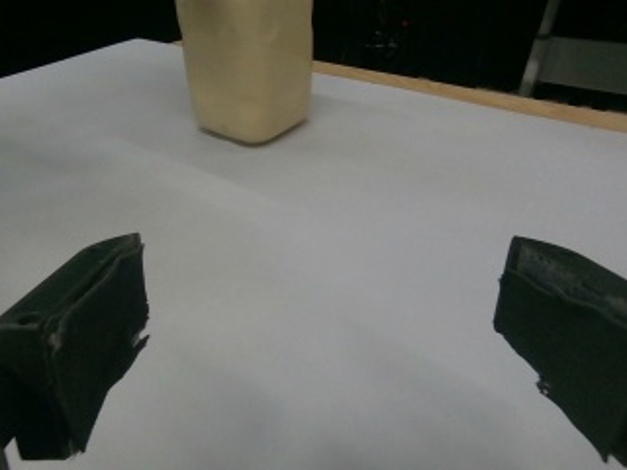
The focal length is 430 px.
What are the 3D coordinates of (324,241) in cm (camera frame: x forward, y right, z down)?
(25.0, 0.6, 0.4)

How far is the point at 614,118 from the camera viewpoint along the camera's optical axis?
0.426 metres

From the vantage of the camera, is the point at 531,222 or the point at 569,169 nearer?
the point at 531,222

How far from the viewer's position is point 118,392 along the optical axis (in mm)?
170

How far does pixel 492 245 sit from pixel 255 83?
19.3cm

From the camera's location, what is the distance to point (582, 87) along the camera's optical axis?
147.7 centimetres

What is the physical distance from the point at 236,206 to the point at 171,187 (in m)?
0.055

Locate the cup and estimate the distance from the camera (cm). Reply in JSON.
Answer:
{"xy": [247, 67], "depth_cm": 29.8}

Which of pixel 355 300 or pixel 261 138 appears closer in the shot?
pixel 355 300

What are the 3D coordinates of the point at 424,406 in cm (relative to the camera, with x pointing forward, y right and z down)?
(17.1, 4.3, 6.8)

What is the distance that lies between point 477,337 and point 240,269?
121 mm

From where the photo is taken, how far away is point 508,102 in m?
0.463

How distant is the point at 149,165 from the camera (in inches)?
12.56

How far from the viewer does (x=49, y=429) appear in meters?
0.061

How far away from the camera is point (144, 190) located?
11.45 inches

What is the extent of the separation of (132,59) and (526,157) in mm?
470

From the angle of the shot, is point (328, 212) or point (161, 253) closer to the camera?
point (161, 253)

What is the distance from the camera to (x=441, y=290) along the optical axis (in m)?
0.221
